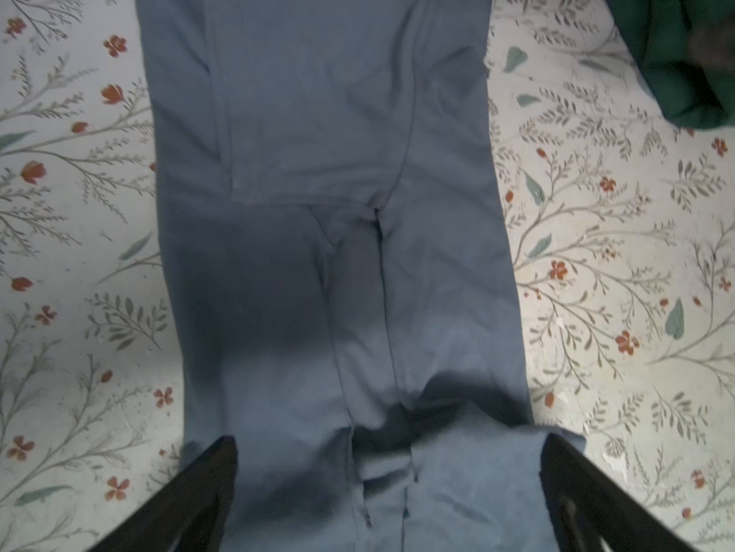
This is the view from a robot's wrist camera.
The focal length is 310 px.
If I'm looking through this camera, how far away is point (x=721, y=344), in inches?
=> The depth is 9.3 inches.
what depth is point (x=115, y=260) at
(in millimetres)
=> The depth is 226 millimetres.
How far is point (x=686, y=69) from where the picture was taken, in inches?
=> Roughly 10.2 inches.
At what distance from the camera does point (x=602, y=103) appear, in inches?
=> It's about 10.6 inches away.
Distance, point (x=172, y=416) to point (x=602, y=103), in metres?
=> About 0.419 metres, straight-line.
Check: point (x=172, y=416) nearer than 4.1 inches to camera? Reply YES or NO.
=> NO
